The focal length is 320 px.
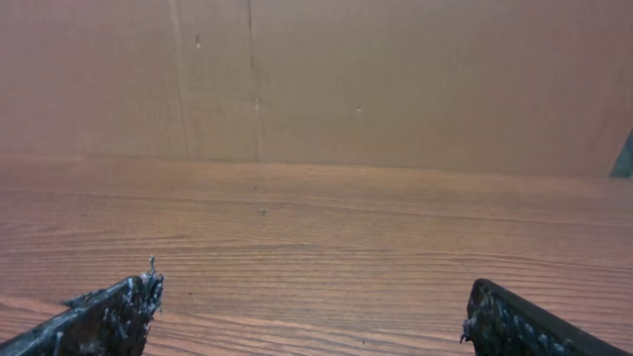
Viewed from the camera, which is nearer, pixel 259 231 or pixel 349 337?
pixel 349 337

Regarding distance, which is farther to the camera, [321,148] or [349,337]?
[321,148]

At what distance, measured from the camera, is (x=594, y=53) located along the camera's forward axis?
51.4 cm

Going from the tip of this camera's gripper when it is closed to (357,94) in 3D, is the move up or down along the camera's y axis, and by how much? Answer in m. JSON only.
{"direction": "up", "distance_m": 0.183}

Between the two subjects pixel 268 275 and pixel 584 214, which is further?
pixel 584 214

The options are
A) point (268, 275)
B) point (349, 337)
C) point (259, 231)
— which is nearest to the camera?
point (349, 337)

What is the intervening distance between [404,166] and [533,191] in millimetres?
219

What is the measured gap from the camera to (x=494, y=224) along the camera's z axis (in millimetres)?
449

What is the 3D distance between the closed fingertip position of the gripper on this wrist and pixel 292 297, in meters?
0.253

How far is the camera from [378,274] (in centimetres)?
36.1

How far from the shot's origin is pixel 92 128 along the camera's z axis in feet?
2.167

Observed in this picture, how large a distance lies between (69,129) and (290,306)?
0.642m

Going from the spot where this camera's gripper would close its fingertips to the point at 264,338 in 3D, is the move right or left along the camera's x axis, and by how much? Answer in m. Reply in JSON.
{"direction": "left", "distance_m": 0.044}

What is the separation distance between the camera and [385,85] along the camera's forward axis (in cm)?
56.8

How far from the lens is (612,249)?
0.400 metres

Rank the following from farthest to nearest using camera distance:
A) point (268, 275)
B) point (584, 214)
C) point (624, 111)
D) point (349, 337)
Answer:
1. point (624, 111)
2. point (584, 214)
3. point (268, 275)
4. point (349, 337)

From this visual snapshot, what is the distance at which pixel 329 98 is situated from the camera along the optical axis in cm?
58.8

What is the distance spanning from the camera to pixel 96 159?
0.661 m

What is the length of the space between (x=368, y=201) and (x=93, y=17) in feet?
1.911

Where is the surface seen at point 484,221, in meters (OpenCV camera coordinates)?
(0.244, 0.064, 0.457)

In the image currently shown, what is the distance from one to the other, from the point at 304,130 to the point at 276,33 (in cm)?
17.7

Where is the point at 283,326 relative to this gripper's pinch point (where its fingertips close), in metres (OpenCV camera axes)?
(-0.028, 0.106, 0.204)

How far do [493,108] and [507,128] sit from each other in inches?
1.91

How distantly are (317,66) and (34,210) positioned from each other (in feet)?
1.656

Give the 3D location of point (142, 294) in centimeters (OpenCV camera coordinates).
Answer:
(-4.8, 3.3, 8.9)

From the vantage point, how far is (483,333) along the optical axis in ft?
0.288

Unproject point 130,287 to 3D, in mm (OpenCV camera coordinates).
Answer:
(-48, 29, 83)
